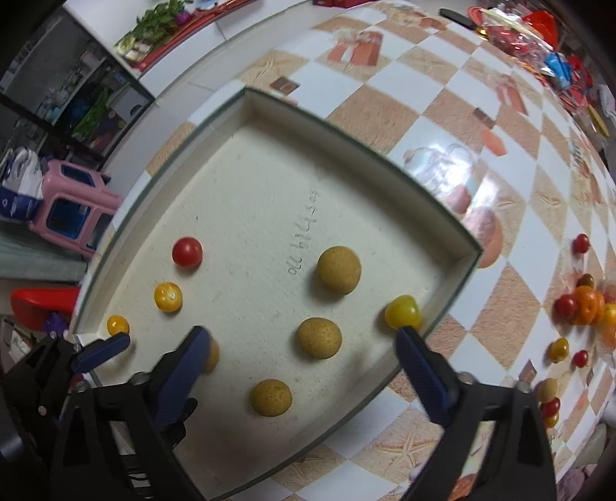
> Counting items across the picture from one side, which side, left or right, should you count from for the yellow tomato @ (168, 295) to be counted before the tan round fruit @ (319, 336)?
left
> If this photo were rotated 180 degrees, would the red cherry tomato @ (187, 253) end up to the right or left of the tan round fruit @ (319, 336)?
right
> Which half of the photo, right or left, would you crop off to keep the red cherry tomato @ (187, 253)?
right
